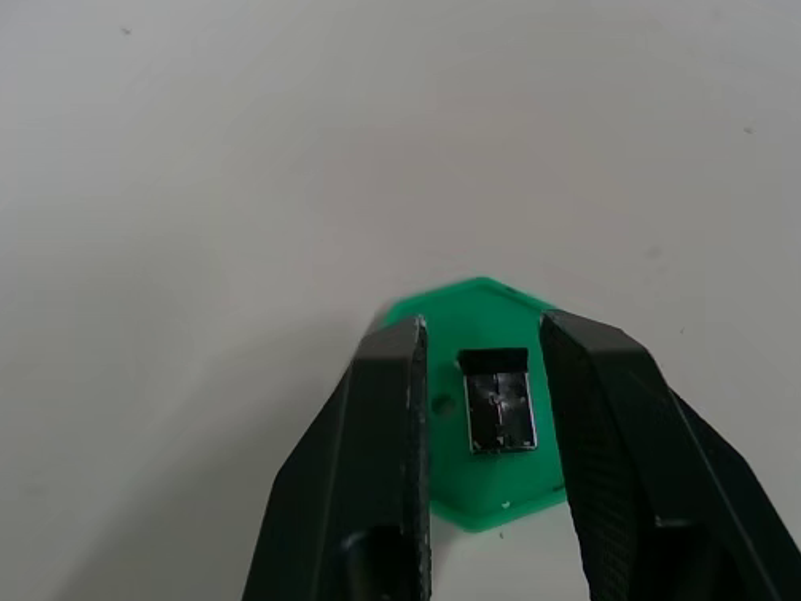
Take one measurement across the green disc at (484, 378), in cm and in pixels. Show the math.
Actual size ≈ 4.6 cm
Endpoints: (461, 283), (519, 515)
Size in pixels = √((519 − 461)² + (515 − 283)²) = 239 px
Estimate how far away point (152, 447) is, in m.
0.120
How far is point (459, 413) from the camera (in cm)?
11.4
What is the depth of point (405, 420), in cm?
6.9
